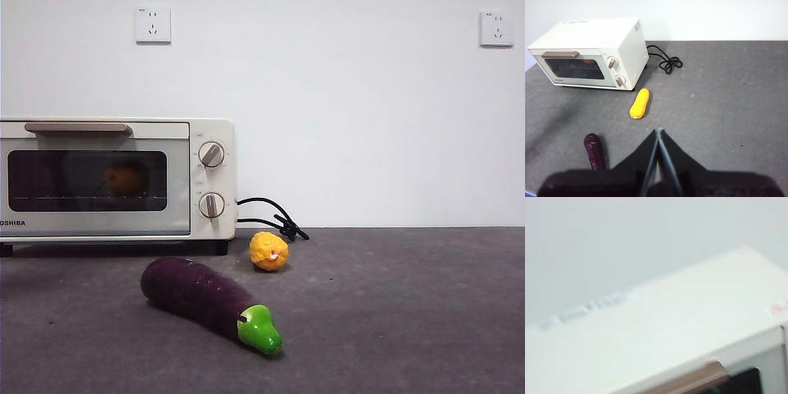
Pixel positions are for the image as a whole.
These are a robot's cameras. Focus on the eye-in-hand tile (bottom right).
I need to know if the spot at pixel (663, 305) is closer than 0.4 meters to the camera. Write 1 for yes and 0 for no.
0

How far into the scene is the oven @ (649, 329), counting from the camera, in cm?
47.6 centimeters

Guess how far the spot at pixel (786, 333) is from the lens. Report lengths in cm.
42.5 centimeters

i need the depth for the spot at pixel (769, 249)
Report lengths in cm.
84.7 centimeters

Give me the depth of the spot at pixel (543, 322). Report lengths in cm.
56.5 centimeters

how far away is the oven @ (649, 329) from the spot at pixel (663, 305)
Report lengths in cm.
5.3 centimeters

